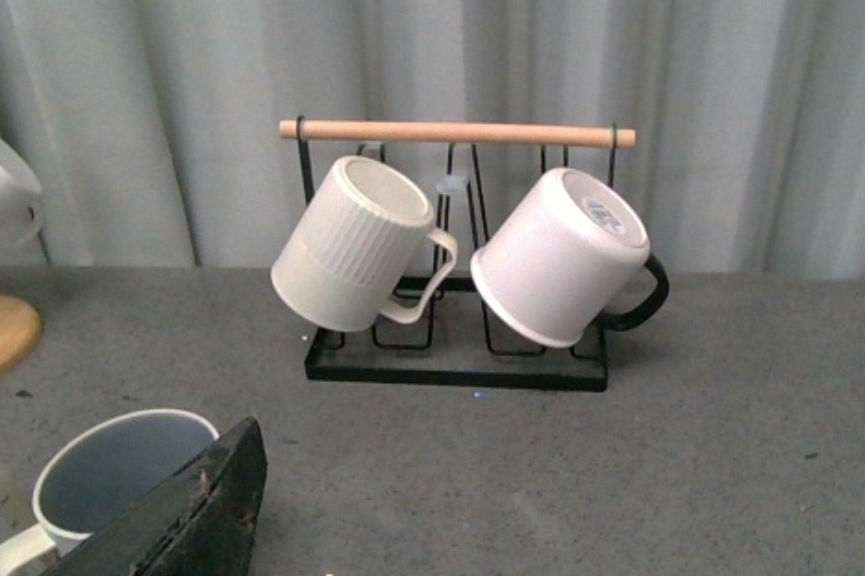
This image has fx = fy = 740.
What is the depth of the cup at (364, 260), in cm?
50.2
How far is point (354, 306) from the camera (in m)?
0.497
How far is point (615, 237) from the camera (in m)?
0.451
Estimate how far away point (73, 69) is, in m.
0.586
